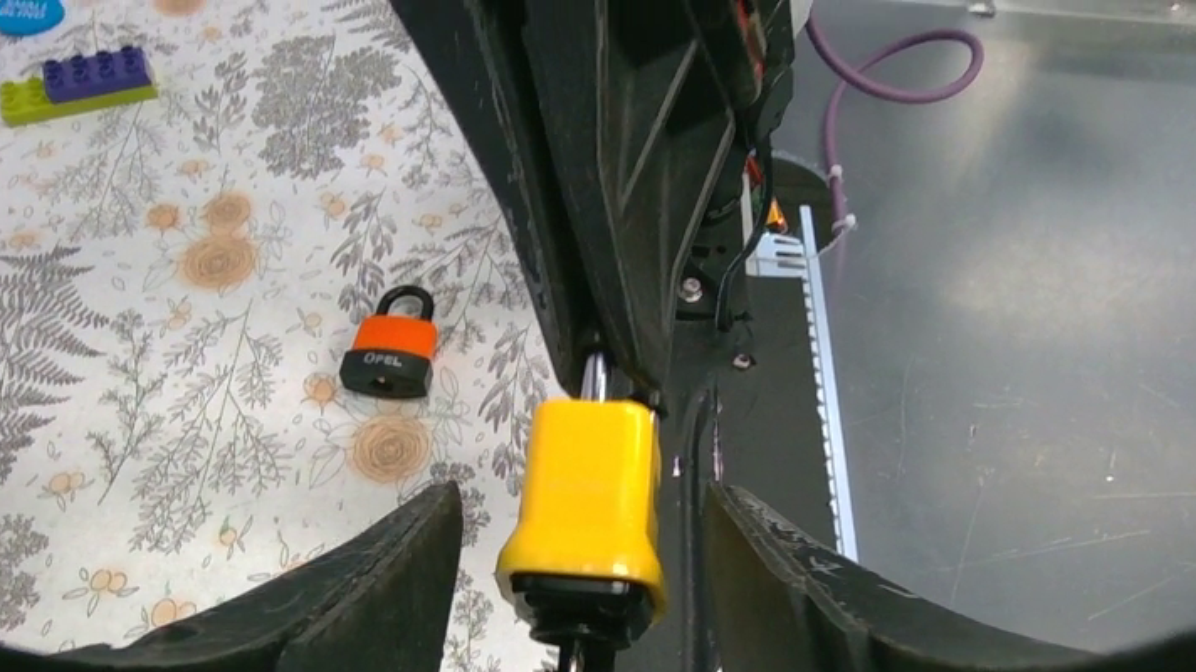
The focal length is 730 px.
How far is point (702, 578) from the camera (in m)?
0.351
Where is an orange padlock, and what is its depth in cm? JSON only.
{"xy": [385, 370], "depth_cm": 37.5}
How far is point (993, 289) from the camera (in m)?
0.454
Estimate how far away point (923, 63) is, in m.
0.568
